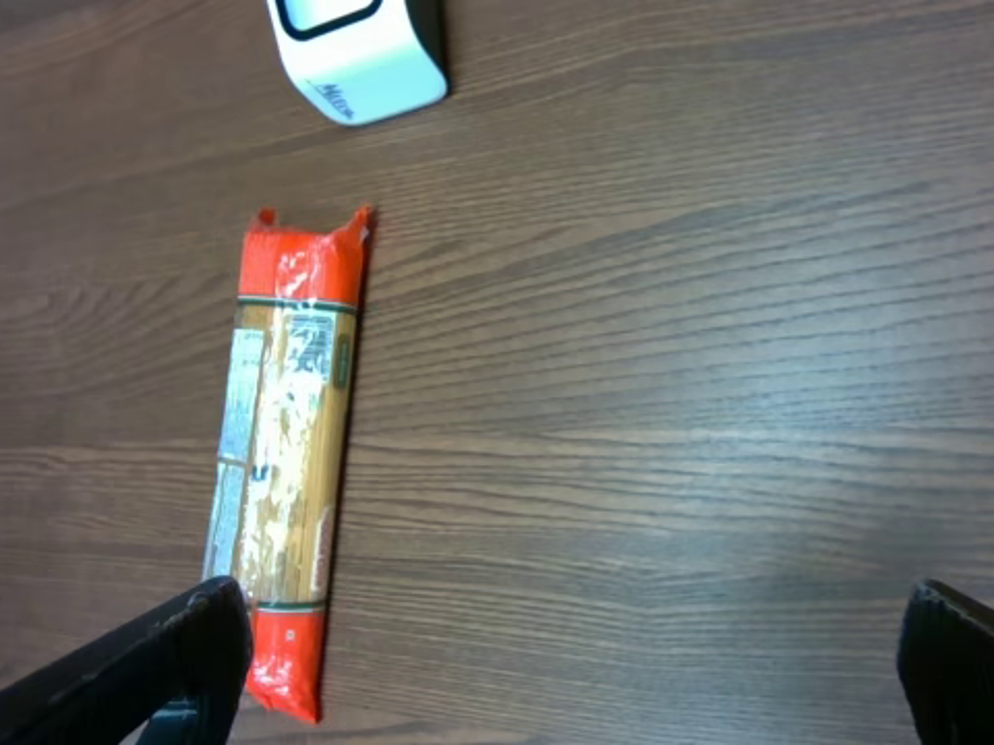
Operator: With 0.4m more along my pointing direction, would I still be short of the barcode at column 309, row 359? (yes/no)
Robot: No.
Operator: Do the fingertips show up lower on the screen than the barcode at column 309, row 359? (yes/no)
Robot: Yes.
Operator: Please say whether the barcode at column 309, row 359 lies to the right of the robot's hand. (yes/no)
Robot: No.
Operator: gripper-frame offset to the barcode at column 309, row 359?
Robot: 0.159m to the left, then 0.090m down, then 0.295m forward.
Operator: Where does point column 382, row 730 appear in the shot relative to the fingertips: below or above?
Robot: Below.
